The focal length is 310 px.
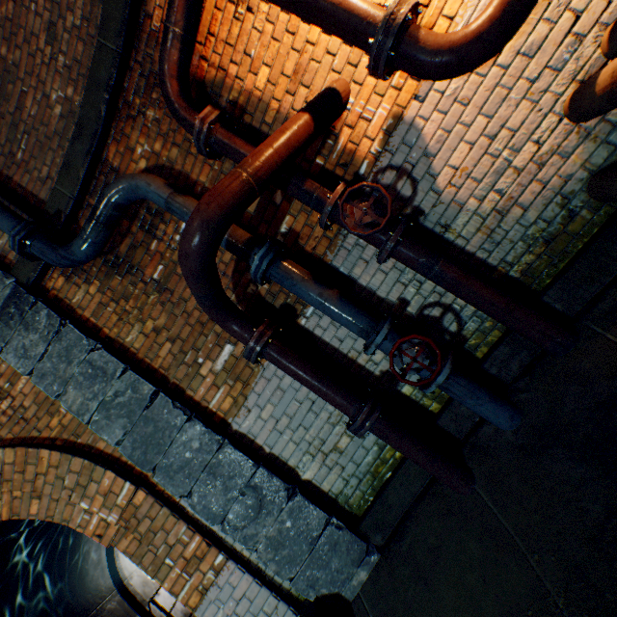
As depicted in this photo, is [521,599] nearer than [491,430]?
Yes

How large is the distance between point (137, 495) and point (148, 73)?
384 centimetres

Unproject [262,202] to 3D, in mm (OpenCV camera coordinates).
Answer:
(-404, -932, 2725)

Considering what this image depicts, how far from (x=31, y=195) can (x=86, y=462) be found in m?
2.81

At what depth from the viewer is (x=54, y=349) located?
3.00 m

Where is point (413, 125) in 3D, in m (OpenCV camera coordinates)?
(0.76, -1.32, 2.24)

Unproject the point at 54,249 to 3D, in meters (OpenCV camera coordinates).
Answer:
(-2.25, -0.53, 2.74)

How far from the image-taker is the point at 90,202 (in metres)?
3.16

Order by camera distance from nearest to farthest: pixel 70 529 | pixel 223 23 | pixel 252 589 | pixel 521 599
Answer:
pixel 521 599
pixel 223 23
pixel 252 589
pixel 70 529

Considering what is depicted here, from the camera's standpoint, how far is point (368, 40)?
1.84 m

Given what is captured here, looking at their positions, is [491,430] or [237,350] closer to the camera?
[491,430]

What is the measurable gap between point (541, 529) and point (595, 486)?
0.40 m

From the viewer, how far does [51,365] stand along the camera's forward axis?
299cm

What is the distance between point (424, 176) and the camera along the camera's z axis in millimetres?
2307

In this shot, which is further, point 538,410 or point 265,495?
point 265,495

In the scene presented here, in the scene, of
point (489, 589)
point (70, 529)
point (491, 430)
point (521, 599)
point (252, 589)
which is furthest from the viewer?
point (70, 529)

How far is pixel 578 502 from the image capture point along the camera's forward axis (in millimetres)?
1684

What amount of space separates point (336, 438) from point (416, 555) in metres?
1.01

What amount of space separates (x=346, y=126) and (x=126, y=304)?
104 inches

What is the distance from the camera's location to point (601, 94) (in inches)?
60.2

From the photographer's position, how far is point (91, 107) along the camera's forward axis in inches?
113

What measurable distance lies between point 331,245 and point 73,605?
33.4 feet

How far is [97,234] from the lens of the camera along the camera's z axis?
269cm
